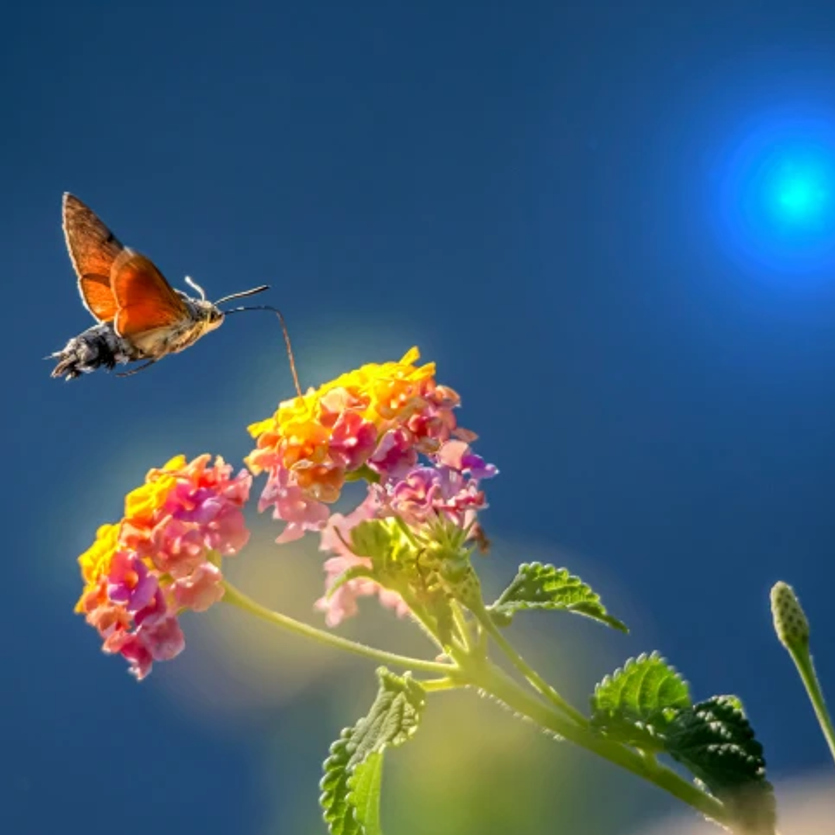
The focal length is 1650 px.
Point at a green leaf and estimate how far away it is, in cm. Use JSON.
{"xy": [365, 782], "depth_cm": 20.6}
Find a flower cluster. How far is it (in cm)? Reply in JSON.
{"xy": [377, 455], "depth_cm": 22.0}
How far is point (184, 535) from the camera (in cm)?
22.3
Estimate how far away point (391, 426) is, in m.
0.223
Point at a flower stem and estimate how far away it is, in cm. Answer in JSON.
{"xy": [331, 637], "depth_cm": 21.6}
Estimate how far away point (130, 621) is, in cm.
22.4
